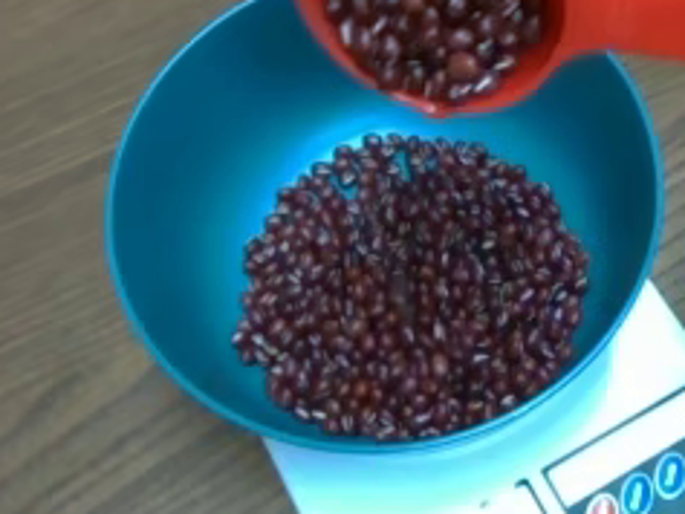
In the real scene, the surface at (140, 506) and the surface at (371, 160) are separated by 0.15m, point to point.
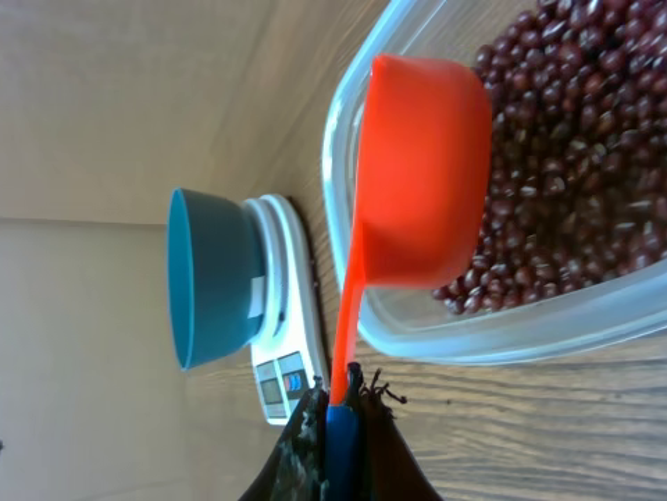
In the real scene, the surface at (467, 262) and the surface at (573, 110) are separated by 0.07m, point to point.
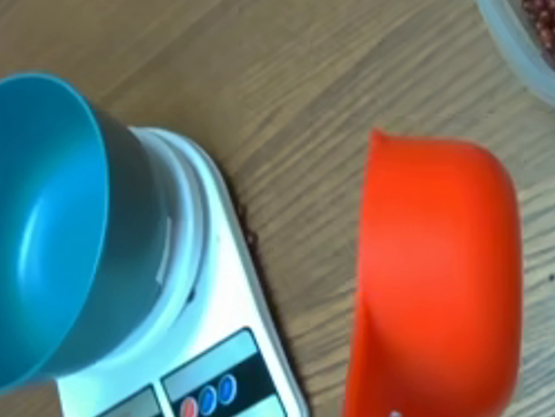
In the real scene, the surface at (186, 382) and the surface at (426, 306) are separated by 0.30m, point to point.
